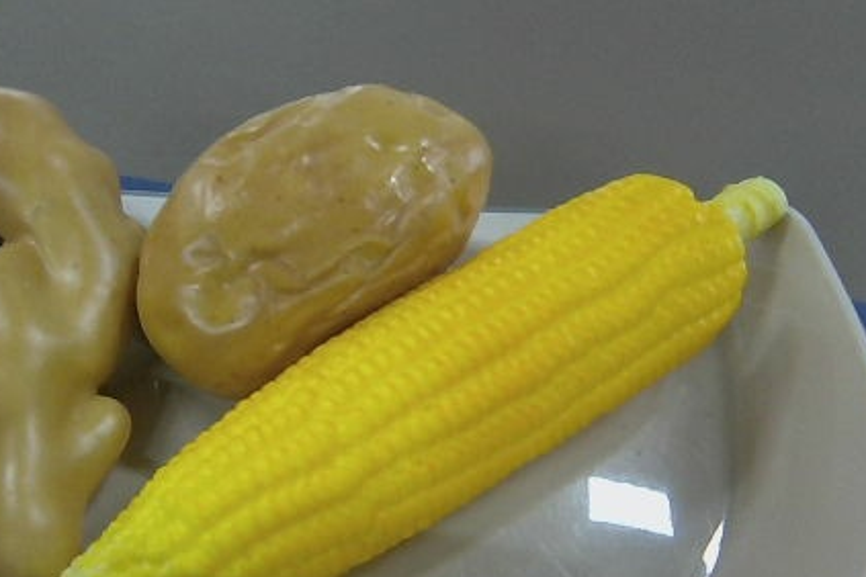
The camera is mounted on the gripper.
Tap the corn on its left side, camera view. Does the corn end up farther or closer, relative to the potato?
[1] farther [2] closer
[1] farther
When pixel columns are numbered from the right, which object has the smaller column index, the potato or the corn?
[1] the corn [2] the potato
[1] the corn
